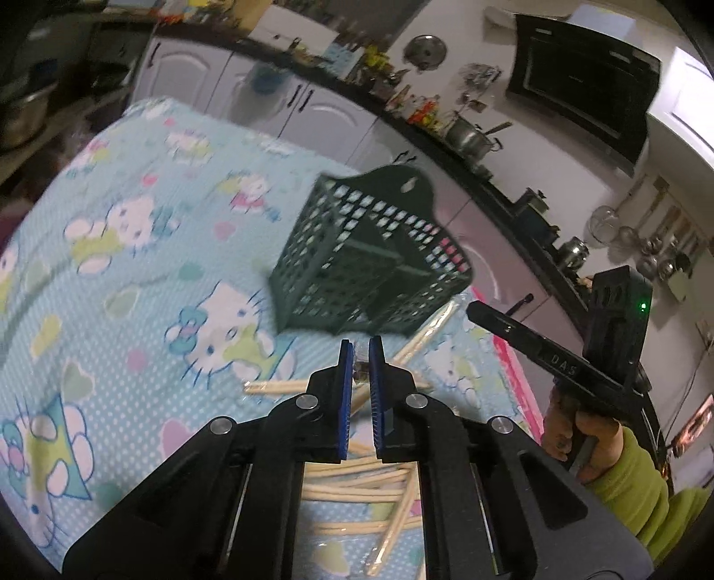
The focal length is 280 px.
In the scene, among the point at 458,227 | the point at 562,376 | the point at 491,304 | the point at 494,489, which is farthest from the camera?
the point at 458,227

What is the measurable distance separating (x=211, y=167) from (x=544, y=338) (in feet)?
1.445

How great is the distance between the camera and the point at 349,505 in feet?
0.503

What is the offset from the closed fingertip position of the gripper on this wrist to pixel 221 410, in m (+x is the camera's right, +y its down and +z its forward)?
(-0.092, 0.051, 0.026)

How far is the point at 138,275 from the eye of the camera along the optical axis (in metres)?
0.177

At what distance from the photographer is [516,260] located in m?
0.623

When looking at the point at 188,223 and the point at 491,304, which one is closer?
the point at 188,223

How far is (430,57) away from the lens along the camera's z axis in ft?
4.585

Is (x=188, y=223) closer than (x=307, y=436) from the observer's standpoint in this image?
No

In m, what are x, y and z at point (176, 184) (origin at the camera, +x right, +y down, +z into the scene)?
(-0.225, -0.124, 0.273)

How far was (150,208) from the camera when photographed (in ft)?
0.744

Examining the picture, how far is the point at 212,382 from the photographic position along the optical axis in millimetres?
167

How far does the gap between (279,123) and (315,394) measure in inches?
55.03

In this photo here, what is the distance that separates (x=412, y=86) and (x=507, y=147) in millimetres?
864

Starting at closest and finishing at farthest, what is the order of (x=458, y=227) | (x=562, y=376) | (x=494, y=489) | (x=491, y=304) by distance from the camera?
(x=494, y=489) → (x=562, y=376) → (x=491, y=304) → (x=458, y=227)

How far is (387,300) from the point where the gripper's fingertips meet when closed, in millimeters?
140

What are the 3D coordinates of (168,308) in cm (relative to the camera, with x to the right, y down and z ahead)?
(-14.9, 1.9, 18.1)

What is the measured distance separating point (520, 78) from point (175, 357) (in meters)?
1.784

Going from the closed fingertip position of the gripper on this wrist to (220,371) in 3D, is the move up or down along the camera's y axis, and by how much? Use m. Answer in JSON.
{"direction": "down", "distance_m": 0.029}

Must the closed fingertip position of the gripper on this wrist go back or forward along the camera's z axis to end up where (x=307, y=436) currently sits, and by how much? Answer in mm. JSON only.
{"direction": "back", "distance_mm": 67}

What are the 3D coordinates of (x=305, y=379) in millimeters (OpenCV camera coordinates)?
(-42, 79, 215)

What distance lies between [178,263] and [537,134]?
1600 mm

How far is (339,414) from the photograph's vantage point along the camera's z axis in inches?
2.84

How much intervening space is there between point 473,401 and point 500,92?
71.87 inches

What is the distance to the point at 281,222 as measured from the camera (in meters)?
0.345

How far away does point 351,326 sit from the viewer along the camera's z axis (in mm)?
278

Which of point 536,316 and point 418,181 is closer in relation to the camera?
point 418,181
